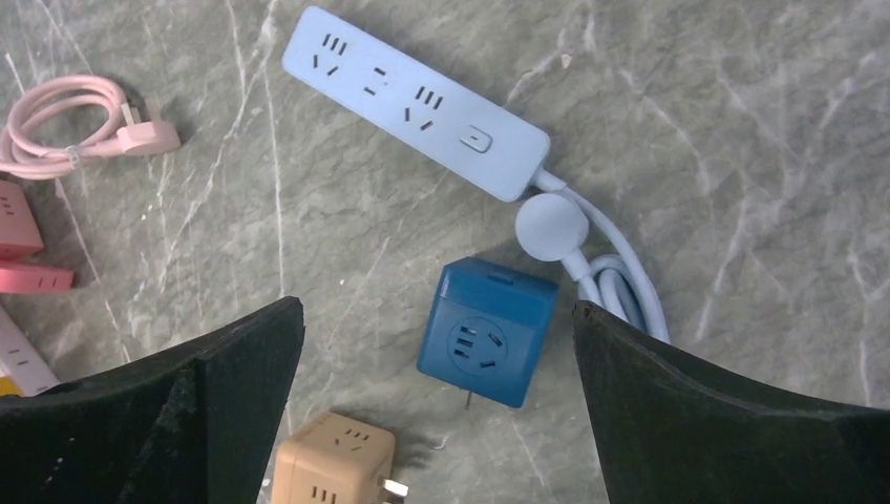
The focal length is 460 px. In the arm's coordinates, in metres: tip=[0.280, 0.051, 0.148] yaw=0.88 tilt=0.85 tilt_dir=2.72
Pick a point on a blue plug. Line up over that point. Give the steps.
Blue plug: pixel (492, 305)
Going straight down, the gripper lands at: (492, 276)
Offset right in the image ≈ 0.001 m
Offset up in the image ≈ -0.014 m
Image right, in the arm's axes = (cos(yaw), sin(yaw)) = (cos(0.88), sin(0.88)) = (0.637, 0.771)
Image up, in the arm's axes = (-sin(yaw), cos(yaw)) = (-0.771, 0.637)
Move = offset right · image right + offset up · image up = 0.001 · (0.637, 0.771) + (-0.014) · (-0.771, 0.637) = (0.011, -0.008) m
Goal = tip + move = (0.280, 0.051) + (0.011, -0.008) = (0.291, 0.043) m
Length of the move = √(0.011² + (-0.008)²) = 0.014 m
Lined up before moving (within 0.02 m)? 0.014 < 0.02, so yes
